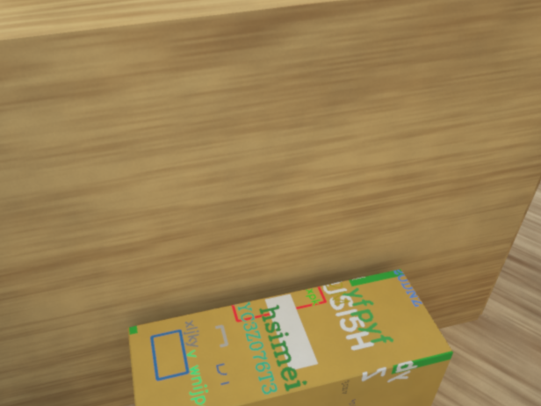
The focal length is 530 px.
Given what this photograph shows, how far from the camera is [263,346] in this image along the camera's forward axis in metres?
0.304

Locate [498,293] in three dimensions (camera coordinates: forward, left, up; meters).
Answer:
(0.466, -0.196, -0.077)

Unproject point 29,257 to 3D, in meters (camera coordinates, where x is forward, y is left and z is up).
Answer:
(0.269, 0.124, -0.028)

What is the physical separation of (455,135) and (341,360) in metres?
0.141

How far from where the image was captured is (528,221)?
53.4cm

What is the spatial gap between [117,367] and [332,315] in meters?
0.148

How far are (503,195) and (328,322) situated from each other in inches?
5.54

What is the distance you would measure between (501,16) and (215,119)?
0.476 feet

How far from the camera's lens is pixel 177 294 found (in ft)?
1.049

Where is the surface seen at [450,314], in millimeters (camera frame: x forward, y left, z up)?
(427, -142, -88)

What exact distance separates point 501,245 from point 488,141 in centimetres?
10.6

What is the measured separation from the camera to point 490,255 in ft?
1.272

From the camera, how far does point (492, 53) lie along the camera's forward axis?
27.0cm

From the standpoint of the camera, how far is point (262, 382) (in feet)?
0.941

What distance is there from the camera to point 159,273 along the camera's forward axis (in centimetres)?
30.3

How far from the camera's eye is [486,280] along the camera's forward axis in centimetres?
40.9

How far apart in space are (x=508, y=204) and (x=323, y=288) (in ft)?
0.443

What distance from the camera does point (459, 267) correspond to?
15.23 inches
